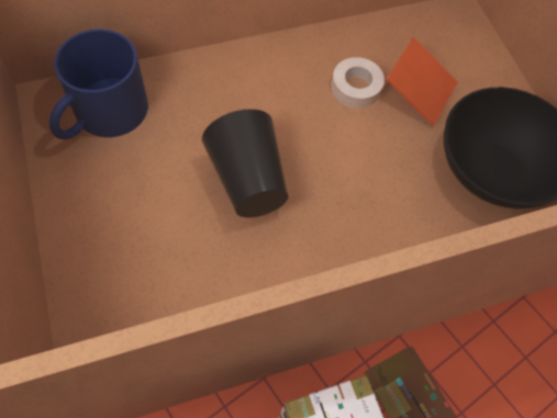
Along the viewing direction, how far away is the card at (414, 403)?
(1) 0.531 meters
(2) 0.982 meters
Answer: 1
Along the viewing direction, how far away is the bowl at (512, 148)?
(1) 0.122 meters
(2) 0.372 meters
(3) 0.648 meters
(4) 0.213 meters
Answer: 3
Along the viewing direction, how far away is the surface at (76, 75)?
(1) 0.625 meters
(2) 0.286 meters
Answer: 1
